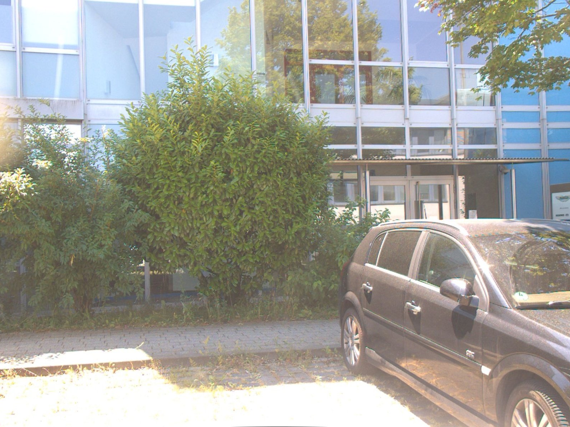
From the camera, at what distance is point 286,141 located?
864cm

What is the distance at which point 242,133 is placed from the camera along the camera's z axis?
333 inches

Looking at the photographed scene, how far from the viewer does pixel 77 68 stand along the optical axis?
11760mm

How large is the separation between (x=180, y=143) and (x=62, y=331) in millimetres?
2906

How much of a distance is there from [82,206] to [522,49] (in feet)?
18.8

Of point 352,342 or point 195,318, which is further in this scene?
point 195,318

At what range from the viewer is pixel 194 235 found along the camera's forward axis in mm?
8306

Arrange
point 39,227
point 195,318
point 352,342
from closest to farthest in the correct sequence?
point 352,342 → point 39,227 → point 195,318

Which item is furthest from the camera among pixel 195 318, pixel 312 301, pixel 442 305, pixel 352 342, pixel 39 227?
pixel 312 301

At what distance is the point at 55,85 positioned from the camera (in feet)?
38.2

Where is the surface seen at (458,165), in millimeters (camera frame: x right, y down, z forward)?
(4091, -1089, 13649)

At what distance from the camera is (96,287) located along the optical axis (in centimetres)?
820

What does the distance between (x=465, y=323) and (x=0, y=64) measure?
35.4ft

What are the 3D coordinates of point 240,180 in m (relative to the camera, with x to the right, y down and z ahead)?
(-0.63, -0.44, 8.06)

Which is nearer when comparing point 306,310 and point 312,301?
point 306,310

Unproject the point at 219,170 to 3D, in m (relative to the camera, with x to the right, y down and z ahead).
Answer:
(-0.92, -0.59, 8.15)

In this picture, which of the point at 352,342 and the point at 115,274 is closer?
the point at 352,342

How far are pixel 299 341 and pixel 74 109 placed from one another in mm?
7238

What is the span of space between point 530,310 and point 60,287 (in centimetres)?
634

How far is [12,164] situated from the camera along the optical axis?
7930mm

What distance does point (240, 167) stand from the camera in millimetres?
8130

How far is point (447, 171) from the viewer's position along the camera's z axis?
16.7 metres

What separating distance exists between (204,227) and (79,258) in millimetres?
1711
